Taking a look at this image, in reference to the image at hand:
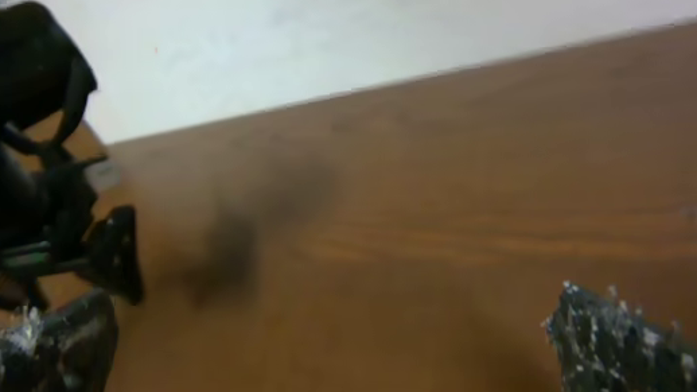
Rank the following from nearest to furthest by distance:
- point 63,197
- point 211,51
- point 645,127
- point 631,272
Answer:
point 631,272
point 63,197
point 645,127
point 211,51

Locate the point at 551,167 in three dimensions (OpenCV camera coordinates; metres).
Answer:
(0.170, -0.024, 0.374)

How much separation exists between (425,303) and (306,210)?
0.619 ft

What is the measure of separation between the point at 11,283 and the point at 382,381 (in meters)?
0.28

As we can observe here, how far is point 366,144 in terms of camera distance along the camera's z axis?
0.52 meters

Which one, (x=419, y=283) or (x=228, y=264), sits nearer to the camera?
(x=419, y=283)

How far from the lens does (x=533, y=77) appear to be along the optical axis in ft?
1.64

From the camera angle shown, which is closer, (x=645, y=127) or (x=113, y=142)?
(x=645, y=127)

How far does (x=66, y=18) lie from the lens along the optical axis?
772 millimetres

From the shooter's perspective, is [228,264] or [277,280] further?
[228,264]

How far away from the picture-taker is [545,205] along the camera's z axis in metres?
0.34

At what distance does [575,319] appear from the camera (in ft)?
0.29

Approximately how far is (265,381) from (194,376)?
67 mm

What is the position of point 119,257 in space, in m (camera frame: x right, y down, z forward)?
(-0.172, 0.046, 0.319)

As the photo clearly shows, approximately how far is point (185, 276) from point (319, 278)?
0.16m

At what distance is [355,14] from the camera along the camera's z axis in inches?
22.82

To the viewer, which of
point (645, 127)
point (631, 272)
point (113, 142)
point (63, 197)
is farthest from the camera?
point (113, 142)

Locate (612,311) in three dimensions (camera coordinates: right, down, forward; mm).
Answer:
(49, 22, 84)

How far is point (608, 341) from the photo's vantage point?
0.08 m

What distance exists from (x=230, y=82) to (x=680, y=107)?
0.61 metres

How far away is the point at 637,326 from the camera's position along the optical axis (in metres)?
0.08

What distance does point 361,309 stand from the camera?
33.0 centimetres

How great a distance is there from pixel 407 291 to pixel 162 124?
2.387ft
